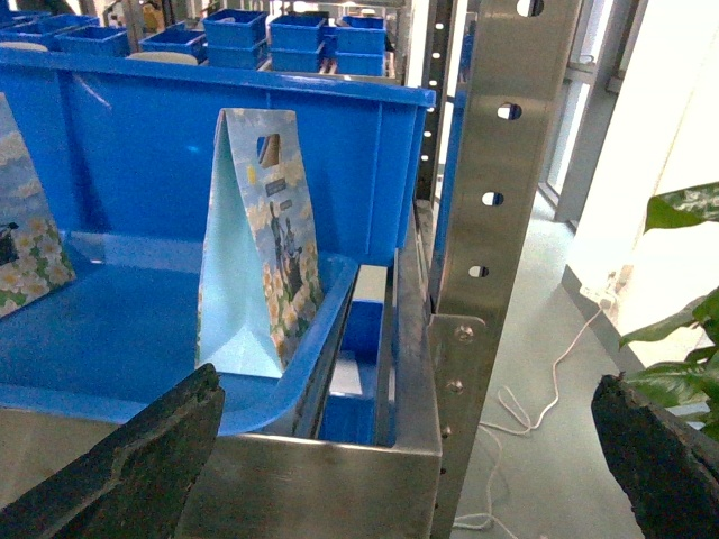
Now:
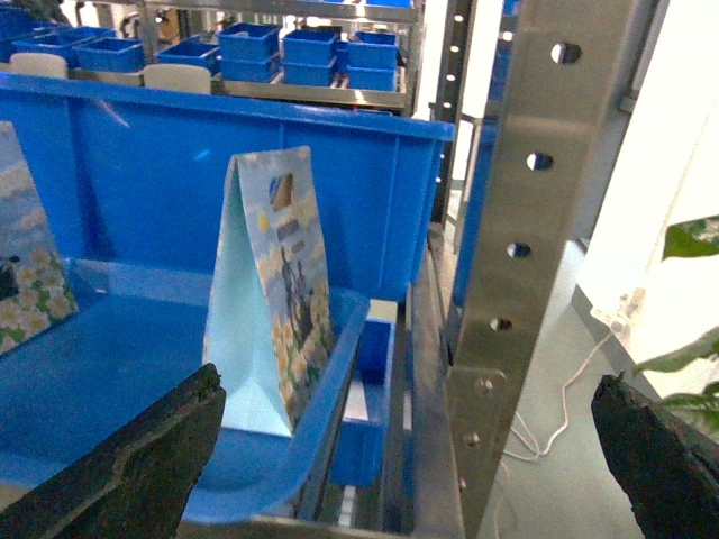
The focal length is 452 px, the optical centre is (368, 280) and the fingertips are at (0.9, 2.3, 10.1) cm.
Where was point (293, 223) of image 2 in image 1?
[280, 182]
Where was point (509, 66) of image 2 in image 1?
[478, 22]
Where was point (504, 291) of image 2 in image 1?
[481, 239]
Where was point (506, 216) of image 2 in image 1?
[479, 165]
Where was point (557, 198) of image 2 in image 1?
[526, 147]
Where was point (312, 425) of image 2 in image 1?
[301, 365]
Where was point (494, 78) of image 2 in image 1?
[466, 36]
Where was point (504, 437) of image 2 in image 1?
[486, 385]
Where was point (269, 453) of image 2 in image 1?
[261, 388]
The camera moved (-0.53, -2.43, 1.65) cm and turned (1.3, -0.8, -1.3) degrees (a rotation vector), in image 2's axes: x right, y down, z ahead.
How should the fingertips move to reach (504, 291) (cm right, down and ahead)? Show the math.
Same point in image 1: (481, 239)
Lens distortion: small
Without the rotation = (481, 239) rotated by (-1.3, 0.8, 1.3) degrees = (488, 252)
Parallax in y = 252 - 291 = -39 px
Pixels from centre = 252 - 280 = -28 px
Depth = (focal length * move down - pixels from centre * move ahead) / parallax = (452 * (-2.43) - (-28) * 1.65) / (-39) = (-1098.36 - (-46.2)) / (-39) = -1052.16 / (-39) = 27.0 cm
Right of the camera = (x - centre x) * depth / focal length = (504 - 368) * 27.0 / 452 = 8.1 cm
Down from the camera = (y - centre y) * depth / focal length = (291 - 280) * 27.0 / 452 = 0.7 cm
Offset = (right, down, depth) - fingertips = (8.1, 0.7, 27.0) - (0.9, 2.3, 10.1) = (7.2, -1.6, 16.9) cm
Between the fingers? no
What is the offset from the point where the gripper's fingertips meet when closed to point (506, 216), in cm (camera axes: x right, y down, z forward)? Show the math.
Same point in image 1: (479, 165)
Lens distortion: small
Without the rotation = (479, 165) rotated by (-1.3, 0.8, 1.3) degrees = (488, 178)
Parallax in y = 178 - 216 = -38 px
Pixels from centre = 178 - 280 = -102 px
Depth = (focal length * move down - pixels from centre * move ahead) / parallax = (452 * (-2.43) - (-102) * 1.65) / (-38) = (-1098.36 - (-168.3)) / (-38) = -930.06 / (-38) = 24.5 cm
Right of the camera = (x - centre x) * depth / focal length = (506 - 368) * 24.5 / 452 = 7.5 cm
Down from the camera = (y - centre y) * depth / focal length = (216 - 280) * 24.5 / 452 = -3.5 cm
Offset = (right, down, depth) - fingertips = (7.5, -3.5, 24.5) - (0.9, 2.3, 10.1) = (6.6, -5.8, 14.4) cm
Between the fingers? no
